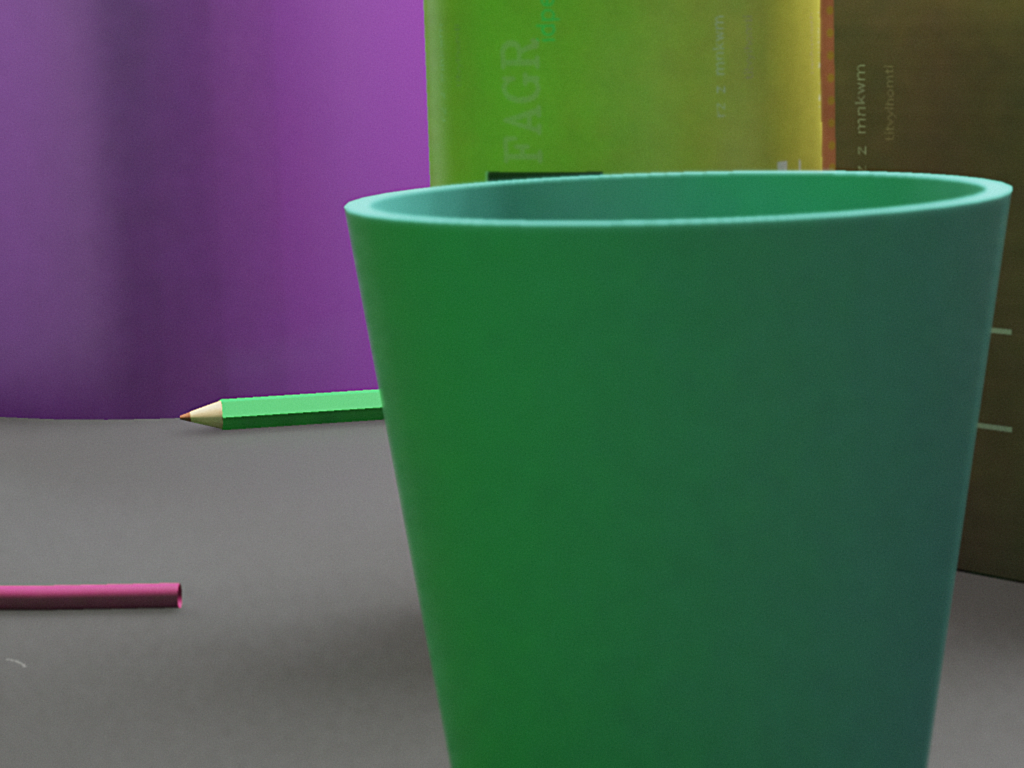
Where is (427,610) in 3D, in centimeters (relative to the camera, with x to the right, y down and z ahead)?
(-1.1, 2.8, 32.2)

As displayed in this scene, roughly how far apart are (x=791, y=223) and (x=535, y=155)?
0.459ft

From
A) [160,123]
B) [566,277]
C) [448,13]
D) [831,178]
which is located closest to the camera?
[566,277]

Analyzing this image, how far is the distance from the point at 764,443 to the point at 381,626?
181mm

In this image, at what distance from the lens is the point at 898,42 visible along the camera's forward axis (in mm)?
484

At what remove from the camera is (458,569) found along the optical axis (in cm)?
31.0

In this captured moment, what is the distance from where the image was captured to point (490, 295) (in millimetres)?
293

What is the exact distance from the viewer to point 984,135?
47.1 centimetres

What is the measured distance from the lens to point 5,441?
677 millimetres

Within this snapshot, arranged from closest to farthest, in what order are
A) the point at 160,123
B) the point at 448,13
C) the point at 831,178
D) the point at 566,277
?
the point at 566,277 < the point at 831,178 < the point at 448,13 < the point at 160,123

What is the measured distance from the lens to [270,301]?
0.706m

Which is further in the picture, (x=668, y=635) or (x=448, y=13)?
(x=448, y=13)

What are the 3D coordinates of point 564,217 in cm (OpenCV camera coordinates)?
(0.7, -2.3, 36.0)

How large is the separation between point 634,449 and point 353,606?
0.193m

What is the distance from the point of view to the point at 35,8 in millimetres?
691

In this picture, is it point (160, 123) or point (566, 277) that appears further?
point (160, 123)

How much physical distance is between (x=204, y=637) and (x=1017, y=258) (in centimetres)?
16.2

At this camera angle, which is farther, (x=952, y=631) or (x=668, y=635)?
(x=952, y=631)

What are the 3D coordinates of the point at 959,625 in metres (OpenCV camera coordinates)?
(0.078, 0.042, 0.448)

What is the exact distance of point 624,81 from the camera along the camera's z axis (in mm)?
415

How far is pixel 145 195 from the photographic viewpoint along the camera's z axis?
27.39 inches

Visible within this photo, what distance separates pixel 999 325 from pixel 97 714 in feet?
0.590

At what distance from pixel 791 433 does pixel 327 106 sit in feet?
1.404
